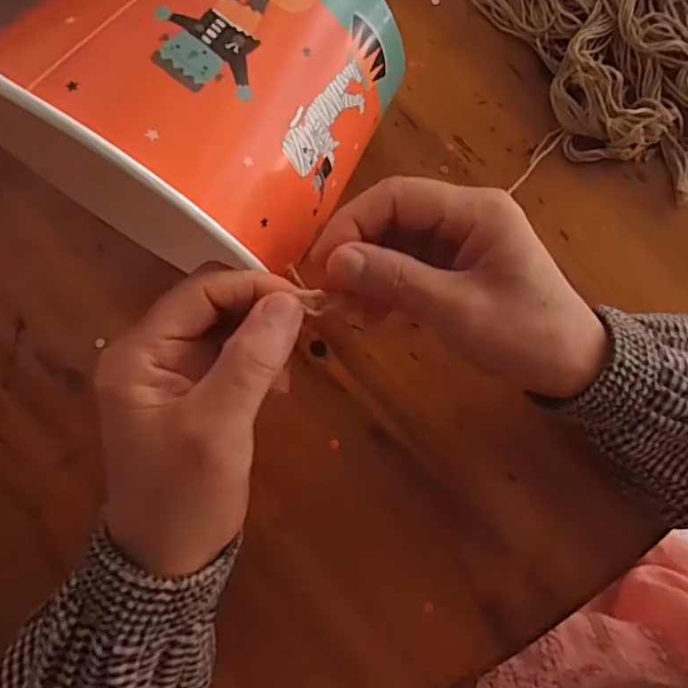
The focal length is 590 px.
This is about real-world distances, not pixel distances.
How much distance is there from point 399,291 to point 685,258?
0.213 m

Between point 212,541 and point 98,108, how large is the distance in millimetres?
157

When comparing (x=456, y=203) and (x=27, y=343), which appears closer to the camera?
(x=456, y=203)

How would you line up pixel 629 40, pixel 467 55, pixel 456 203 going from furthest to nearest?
pixel 467 55, pixel 629 40, pixel 456 203

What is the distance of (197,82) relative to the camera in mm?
208

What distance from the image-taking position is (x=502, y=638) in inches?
12.42

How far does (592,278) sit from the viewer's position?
32.8 centimetres

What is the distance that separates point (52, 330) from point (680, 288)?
1.191ft

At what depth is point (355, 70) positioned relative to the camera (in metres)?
0.245

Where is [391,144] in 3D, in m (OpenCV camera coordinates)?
(0.031, -0.125, 0.348)

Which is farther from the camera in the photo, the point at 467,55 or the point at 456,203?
the point at 467,55

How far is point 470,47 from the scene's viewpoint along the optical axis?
13.66 inches

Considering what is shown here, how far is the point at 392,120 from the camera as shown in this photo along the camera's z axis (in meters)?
0.349

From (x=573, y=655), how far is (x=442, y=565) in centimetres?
11.6

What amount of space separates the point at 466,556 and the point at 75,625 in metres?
0.181

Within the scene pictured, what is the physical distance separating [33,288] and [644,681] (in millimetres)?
401

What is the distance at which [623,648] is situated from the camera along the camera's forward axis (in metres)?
0.360

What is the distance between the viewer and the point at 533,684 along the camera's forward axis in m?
0.345

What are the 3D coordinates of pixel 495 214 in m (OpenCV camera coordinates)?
(0.059, -0.050, 0.213)

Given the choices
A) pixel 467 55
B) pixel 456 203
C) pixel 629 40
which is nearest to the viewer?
pixel 456 203

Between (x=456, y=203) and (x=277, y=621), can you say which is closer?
(x=456, y=203)

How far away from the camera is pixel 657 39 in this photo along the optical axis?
0.998 feet

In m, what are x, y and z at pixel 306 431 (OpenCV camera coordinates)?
(-0.017, 0.046, 0.338)
